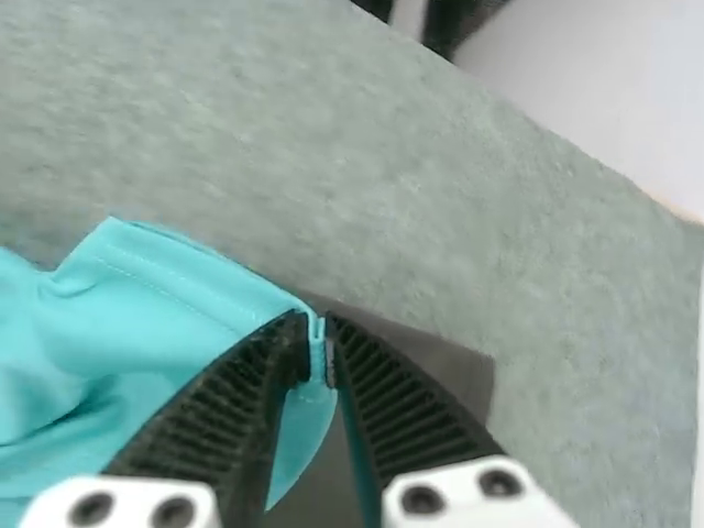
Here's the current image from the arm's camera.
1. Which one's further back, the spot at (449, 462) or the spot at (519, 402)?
The spot at (519, 402).
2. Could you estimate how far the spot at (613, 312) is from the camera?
40.5 cm.
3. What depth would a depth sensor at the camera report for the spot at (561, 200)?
40.3 cm.
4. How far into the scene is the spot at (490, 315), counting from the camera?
35.4 cm.
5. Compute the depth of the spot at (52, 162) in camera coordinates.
25.5 cm.
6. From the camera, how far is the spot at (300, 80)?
32.3 cm.
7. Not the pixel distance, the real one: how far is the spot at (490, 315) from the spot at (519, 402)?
6.4 cm.
